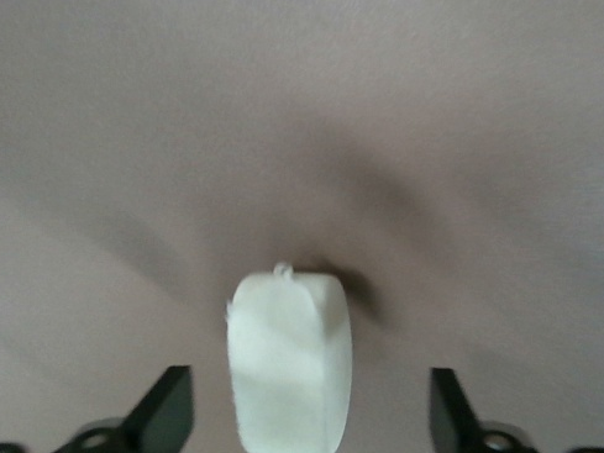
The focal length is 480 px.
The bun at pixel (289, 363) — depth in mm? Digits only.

150

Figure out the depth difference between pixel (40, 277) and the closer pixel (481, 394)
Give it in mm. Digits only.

36

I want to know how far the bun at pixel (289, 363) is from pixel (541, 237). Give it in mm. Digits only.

94

